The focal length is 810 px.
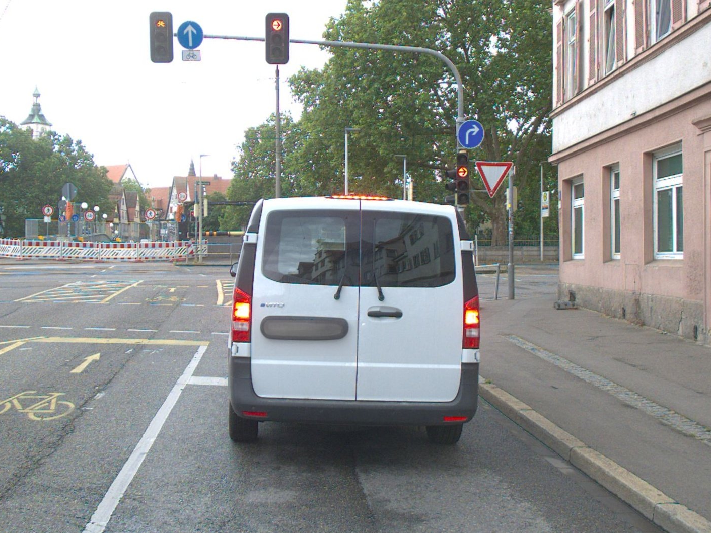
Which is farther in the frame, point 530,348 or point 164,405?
point 530,348

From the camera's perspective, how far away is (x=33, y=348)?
11.2 metres

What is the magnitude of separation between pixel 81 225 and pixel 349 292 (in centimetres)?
4867

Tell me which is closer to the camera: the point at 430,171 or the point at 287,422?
the point at 287,422

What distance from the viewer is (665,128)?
1363cm

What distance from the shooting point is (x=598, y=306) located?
1709cm

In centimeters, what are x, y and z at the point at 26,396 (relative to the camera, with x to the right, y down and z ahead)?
(-327, 123, 796)

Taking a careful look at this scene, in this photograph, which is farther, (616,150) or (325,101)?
(325,101)

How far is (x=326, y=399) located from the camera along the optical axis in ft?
18.7

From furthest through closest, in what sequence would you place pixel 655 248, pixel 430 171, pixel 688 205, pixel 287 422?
pixel 430 171 → pixel 655 248 → pixel 688 205 → pixel 287 422

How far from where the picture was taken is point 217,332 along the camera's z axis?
13730mm

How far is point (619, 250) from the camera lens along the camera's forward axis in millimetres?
16628

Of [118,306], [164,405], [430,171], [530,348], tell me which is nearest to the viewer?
[164,405]

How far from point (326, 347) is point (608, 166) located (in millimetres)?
12472

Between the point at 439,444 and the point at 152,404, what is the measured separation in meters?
2.97

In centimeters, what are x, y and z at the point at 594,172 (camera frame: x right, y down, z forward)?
(502, -188, 1737)

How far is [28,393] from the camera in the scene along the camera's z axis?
8.17 m

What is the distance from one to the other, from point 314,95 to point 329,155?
5.62m

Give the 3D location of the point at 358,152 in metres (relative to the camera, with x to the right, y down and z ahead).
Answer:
(0.19, -6.40, 47.95)

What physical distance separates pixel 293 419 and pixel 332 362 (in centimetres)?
46

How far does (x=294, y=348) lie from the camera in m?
5.67

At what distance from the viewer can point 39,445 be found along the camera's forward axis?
627cm

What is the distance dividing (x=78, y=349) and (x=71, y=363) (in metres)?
1.26
